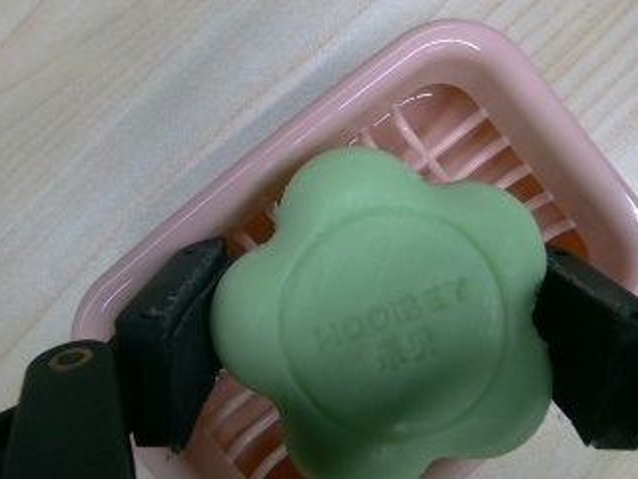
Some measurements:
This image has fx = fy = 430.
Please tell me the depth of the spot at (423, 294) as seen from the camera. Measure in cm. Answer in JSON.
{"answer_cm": 6.8}
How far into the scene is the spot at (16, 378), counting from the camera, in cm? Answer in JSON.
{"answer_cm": 12.7}
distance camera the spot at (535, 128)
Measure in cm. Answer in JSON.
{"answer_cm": 9.9}
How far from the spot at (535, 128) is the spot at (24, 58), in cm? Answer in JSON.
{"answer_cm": 14.0}
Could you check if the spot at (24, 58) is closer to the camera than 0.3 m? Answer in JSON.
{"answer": true}
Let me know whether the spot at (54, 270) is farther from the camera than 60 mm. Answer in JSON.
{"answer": true}
